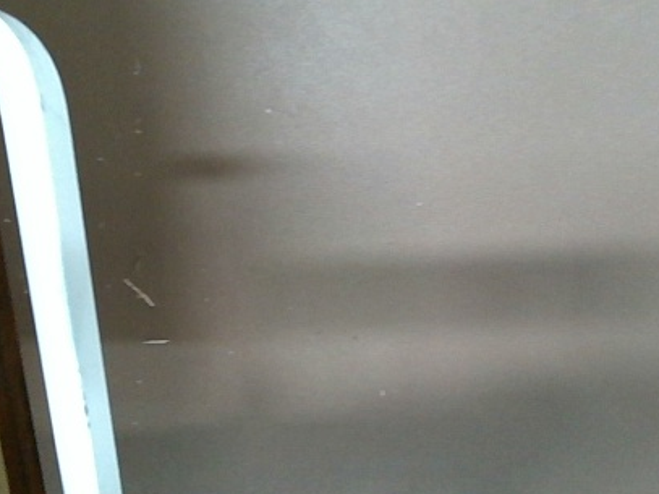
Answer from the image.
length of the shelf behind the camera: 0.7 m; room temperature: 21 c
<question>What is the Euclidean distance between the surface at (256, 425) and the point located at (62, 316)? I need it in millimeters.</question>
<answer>About 175 mm apart.</answer>
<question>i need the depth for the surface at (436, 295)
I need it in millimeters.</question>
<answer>Around 264 mm.</answer>
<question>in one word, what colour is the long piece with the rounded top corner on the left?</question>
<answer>white</answer>
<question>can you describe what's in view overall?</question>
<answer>most of the view is a smooth grey-brown surface with soft, blurry dark bands across it. a long, bright white piece with a rounded top corner runs down the left side. a few tiny pale specks are scattered over the surface.</answer>
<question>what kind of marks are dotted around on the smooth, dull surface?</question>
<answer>it has a few small, pale specks and short streaks on it.</answer>
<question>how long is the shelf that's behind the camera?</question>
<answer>0.7 m</answer>
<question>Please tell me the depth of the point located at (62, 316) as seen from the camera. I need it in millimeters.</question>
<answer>It's roughly 120 mm from the lens.</answer>
